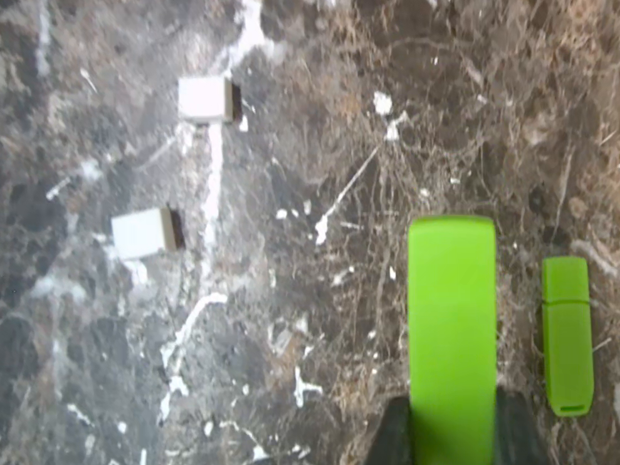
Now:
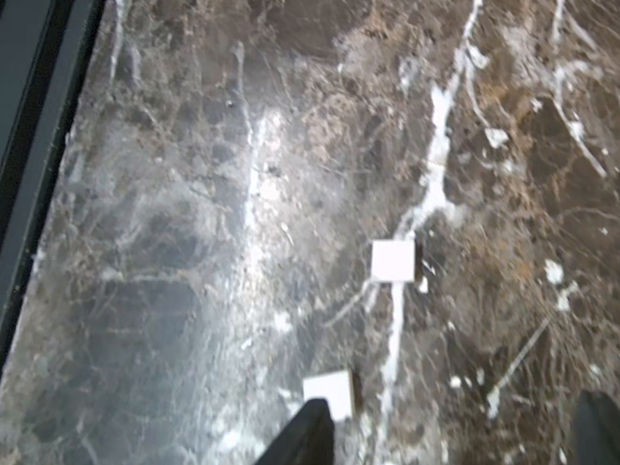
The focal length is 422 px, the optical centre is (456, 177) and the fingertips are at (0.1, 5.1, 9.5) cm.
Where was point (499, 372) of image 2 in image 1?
[326, 202]
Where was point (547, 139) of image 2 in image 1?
out of view
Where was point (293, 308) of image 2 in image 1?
[101, 155]
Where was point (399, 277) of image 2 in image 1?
[208, 113]
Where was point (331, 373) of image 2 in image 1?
[141, 212]
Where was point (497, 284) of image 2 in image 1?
[322, 119]
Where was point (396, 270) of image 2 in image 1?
[204, 106]
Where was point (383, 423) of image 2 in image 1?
[207, 258]
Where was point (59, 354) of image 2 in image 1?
out of view
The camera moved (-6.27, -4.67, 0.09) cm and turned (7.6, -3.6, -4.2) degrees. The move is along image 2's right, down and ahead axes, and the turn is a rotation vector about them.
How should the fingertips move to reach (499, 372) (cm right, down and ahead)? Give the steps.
Same point in image 1: (326, 202)
Lens distortion: small
Corrected for the turn = (326, 202) rotated by (-7.6, 3.6, 4.2) degrees = (349, 249)
Disparity in x = 349 − 499 = -150 px
Pixels from centre = 349 − 456 = -107 px
Depth = (focal length × move right − pixels from centre × move ahead) ÷ disparity = (422 × (-6.27) − (-107) × 0.09) ÷ (-150) = (-2645.94 − (-9.63)) ÷ (-150) = -2636.31 ÷ (-150) = 17.6 cm
Right of the camera ≈ 1.8 cm
Down from the camera ≈ 7.6 cm
Offset = (right, down, depth) − fingertips = (1.8, 7.6, 17.6) − (0.1, 5.1, 9.5) = (1.7, 2.5, 8.1) cm
Between the fingers? no
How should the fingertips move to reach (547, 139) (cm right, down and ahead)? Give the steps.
Same point in image 1: out of view, so can't triangulate
Depth by eye ≈ 20.1 cm
Right of the camera = (x − centre x) × depth ÷ focal length = (547 − 456) × 20.1 ÷ 422 = 4.3 cm
Down from the camera = (y − centre y) × depth ÷ focal length = (139 − 177) × 20.1 ÷ 422 = -1.8 cm
Offset = (right, down, depth) − fingertips = (4.3, -1.8, 20.1) − (0.1, 5.1, 9.5) = (4.2, -6.9, 10.6) cm
Between the fingers? no
